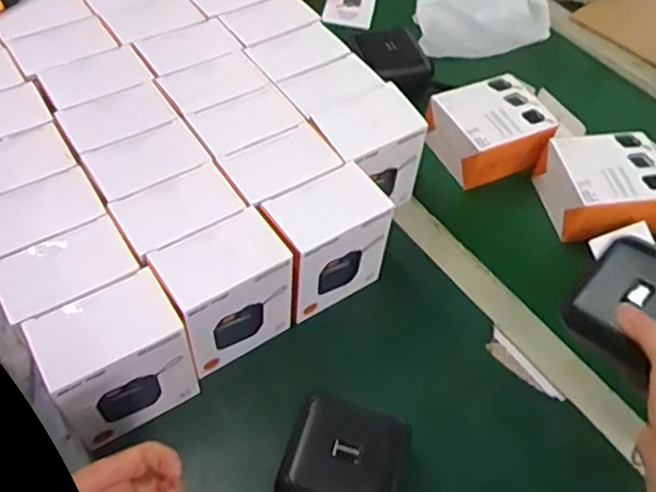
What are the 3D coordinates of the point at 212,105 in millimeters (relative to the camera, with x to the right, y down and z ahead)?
(-111, -135, 590)

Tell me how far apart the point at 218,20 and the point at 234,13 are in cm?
2.3

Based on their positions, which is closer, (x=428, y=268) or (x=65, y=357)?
(x=65, y=357)

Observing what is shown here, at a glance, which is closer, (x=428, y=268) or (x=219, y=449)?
(x=219, y=449)

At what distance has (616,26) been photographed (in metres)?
0.917

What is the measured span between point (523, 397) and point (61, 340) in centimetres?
38.5

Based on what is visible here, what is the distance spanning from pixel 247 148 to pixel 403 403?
0.870 ft

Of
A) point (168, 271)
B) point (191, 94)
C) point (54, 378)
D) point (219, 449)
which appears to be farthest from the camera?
point (191, 94)

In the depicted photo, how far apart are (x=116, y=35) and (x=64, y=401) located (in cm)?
40.1

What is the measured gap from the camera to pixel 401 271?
2.039 feet

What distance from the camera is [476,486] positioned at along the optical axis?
1.693 ft

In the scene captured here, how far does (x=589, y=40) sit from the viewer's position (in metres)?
0.909

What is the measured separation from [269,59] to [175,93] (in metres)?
0.109

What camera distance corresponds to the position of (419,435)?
513 mm

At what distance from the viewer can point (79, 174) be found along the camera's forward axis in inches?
20.68

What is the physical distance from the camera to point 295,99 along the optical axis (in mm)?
600

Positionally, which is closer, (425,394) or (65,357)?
(65,357)

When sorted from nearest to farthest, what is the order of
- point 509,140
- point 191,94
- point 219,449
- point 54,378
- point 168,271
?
point 54,378 < point 168,271 < point 219,449 < point 191,94 < point 509,140

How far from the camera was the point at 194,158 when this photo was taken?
1.781 feet

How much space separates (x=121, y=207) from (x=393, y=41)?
0.426 m

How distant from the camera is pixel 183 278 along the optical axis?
18.38 inches

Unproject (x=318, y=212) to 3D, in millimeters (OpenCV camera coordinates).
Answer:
(-8, -28, 516)

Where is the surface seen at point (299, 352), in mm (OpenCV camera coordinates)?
(-26, 98, 564)
